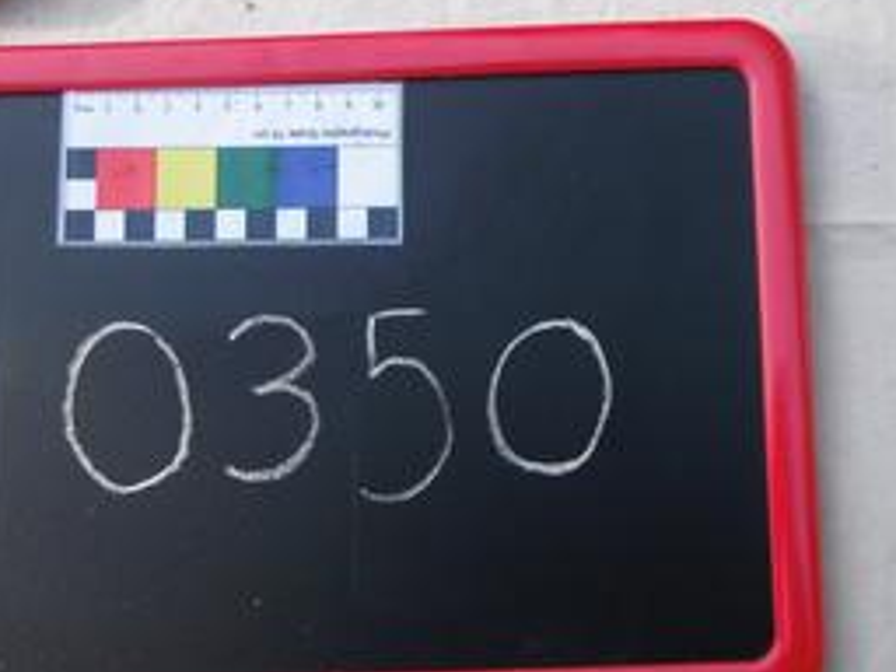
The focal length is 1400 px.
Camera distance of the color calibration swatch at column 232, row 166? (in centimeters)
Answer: 47.4
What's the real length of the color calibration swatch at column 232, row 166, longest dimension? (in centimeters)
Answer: 11.5
